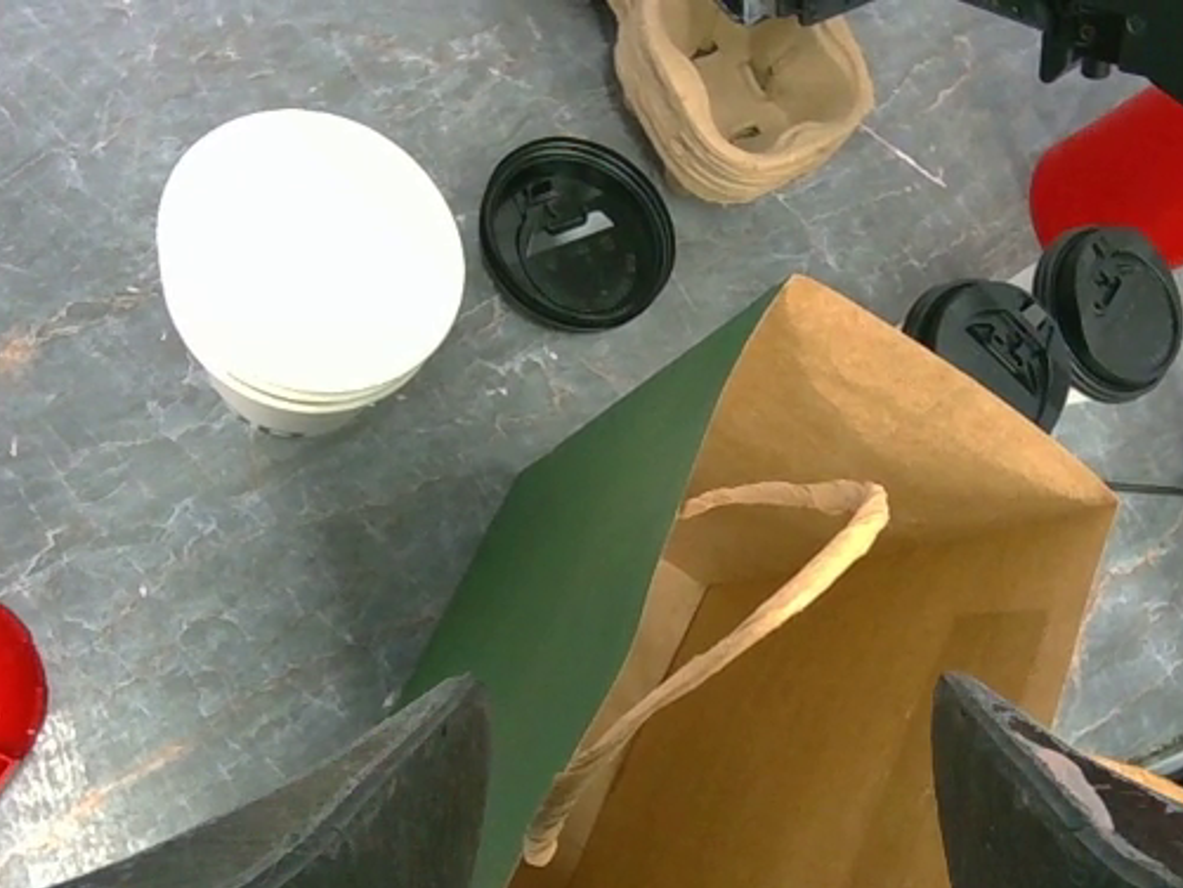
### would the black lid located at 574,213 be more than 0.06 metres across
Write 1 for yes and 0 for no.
1

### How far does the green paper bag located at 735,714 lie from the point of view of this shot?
Approximately 37.5 centimetres.

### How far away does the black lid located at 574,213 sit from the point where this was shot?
Approximately 48.9 centimetres.

